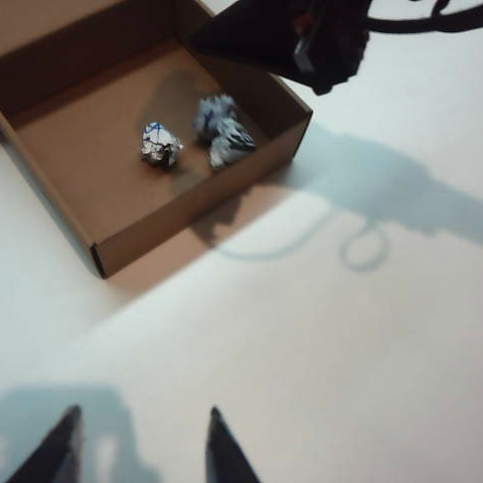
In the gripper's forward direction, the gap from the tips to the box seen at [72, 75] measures 38.5 cm.
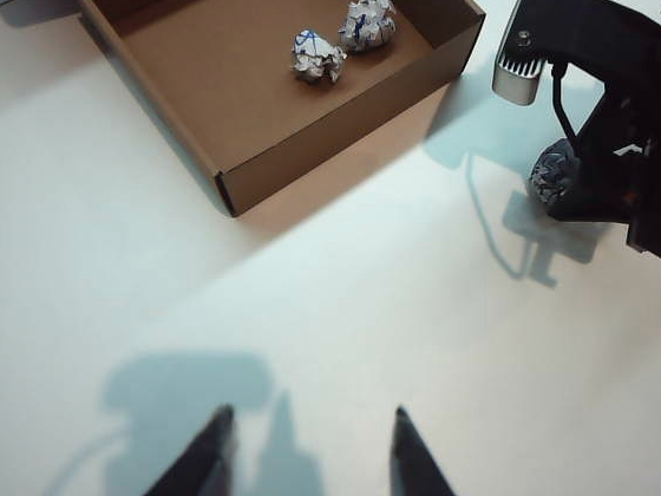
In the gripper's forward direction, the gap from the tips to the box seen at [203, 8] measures 36.9 cm.
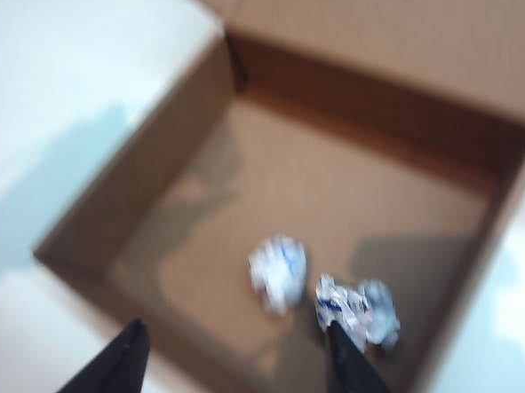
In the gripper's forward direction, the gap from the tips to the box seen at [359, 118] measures 19.4 cm.
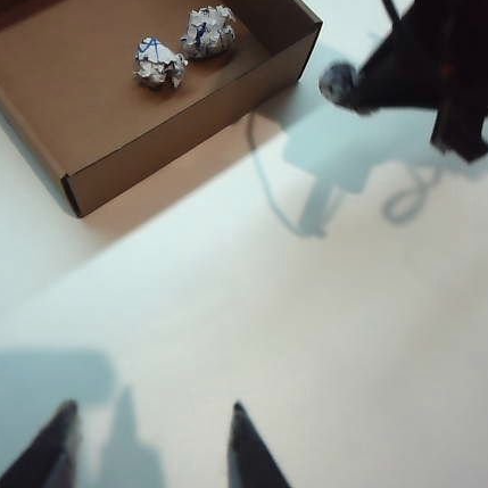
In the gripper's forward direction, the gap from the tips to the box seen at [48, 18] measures 36.8 cm.
